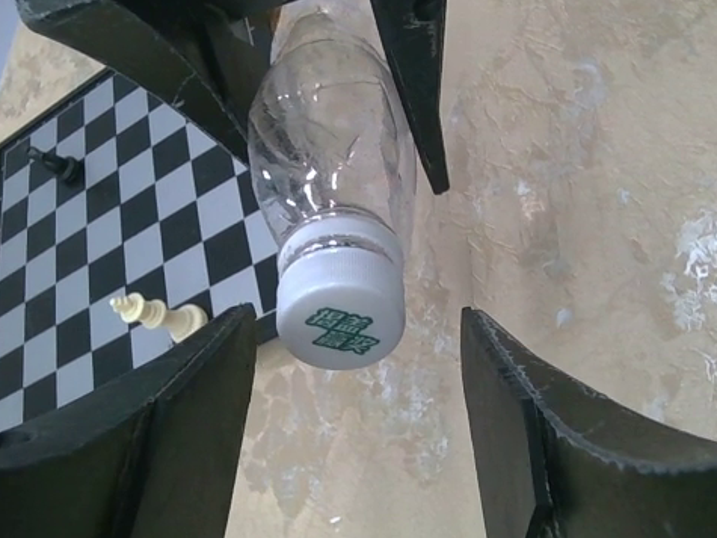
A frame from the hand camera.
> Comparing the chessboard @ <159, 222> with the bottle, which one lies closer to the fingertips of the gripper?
the bottle
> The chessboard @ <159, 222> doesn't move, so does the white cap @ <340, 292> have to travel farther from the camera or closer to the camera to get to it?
farther
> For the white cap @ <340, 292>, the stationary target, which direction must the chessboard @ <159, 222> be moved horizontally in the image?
right
